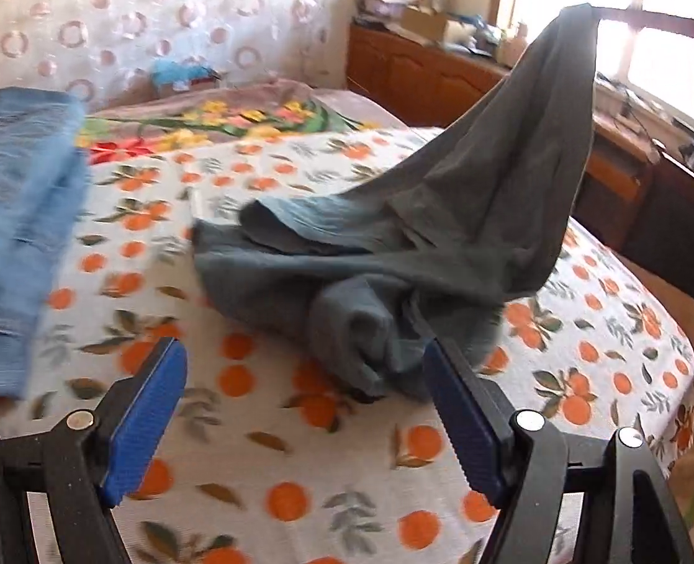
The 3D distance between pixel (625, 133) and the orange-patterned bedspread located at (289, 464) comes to 1.485 metres.
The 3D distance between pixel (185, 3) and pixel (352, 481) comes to 2.160 metres.
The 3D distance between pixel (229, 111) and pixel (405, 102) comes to 1.041 metres.
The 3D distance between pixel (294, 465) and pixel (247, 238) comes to 0.165 metres.
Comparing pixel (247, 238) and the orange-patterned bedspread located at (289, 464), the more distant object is pixel (247, 238).
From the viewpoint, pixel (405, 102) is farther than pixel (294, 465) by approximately 1.647 metres.
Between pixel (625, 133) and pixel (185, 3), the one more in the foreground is pixel (625, 133).
